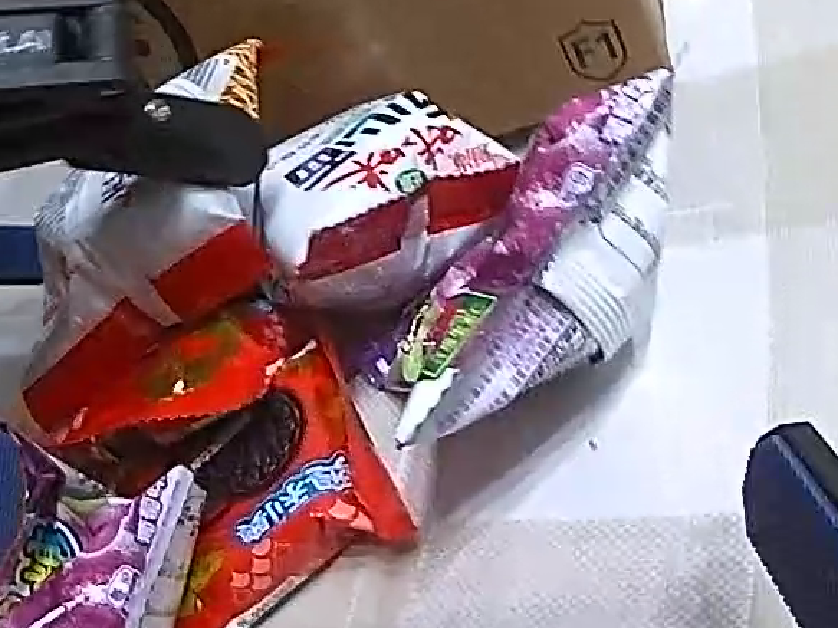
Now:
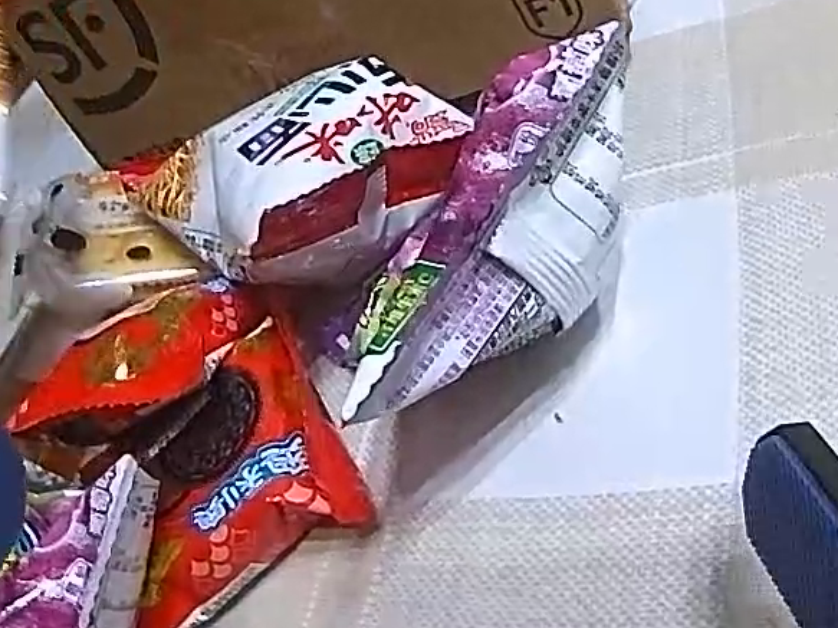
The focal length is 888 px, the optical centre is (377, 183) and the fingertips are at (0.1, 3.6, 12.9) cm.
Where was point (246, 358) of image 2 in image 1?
[291, 378]
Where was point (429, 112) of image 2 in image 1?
[470, 145]
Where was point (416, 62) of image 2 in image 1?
[459, 97]
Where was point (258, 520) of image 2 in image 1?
[300, 535]
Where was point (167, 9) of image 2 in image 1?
[215, 36]
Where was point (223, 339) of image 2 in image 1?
[271, 358]
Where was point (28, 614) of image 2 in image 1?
[72, 618]
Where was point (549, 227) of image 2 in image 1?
[596, 264]
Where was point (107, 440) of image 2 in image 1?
[155, 452]
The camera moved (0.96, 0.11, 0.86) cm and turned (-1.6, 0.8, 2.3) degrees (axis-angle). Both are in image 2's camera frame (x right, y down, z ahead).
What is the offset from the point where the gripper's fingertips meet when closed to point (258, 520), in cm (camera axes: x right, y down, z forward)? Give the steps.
Same point in image 1: (300, 535)
Lens distortion: too large to triangulate
Depth ≈ 18.6 cm
Right of the camera ≈ -2.7 cm
Down from the camera ≈ 7.5 cm
From the fingertips = (right, down, depth) - fingertips = (-2.7, 7.5, 18.6) - (0.1, 3.6, 12.9) = (-2.8, 3.9, 5.7) cm
Between the fingers? no
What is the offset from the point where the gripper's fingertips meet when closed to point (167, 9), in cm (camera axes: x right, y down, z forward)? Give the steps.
Same point in image 1: (215, 36)
Lens distortion: too large to triangulate
Depth ≈ 27.7 cm
Right of the camera ≈ -6.8 cm
Down from the camera ≈ -5.6 cm
From the fingertips = (right, down, depth) - fingertips = (-6.8, -5.6, 27.7) - (0.1, 3.6, 12.9) = (-6.9, -9.2, 14.8) cm
Between the fingers? no
